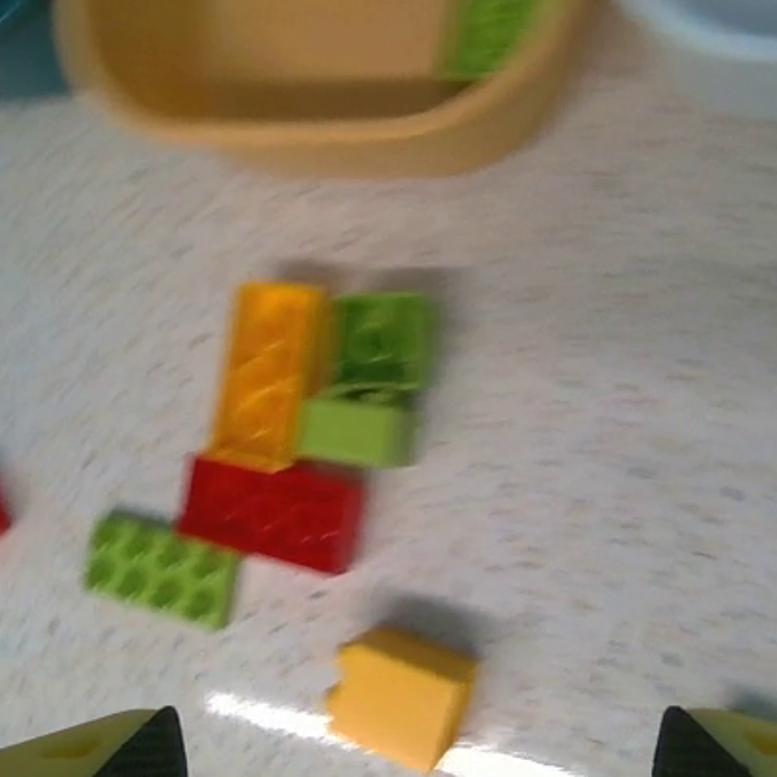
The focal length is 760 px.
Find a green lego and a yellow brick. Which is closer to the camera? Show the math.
Green lego: at (145, 565), depth ~ 29.3 cm
Yellow brick: at (398, 700), depth ~ 23.9 cm
Comparison: 23.9 < 29.3
Closer: yellow brick
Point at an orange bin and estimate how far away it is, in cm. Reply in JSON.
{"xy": [295, 83], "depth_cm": 28.2}
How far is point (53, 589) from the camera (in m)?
0.319
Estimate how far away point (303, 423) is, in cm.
25.0
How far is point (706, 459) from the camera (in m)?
0.241
